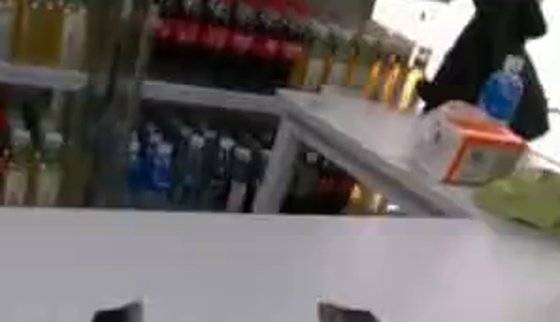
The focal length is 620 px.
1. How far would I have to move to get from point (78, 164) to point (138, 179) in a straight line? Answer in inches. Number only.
6
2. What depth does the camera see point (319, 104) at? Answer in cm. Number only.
131
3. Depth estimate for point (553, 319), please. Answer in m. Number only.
0.67
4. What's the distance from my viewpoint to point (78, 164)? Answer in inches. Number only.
52
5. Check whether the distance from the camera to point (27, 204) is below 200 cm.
Yep
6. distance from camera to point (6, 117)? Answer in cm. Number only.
126
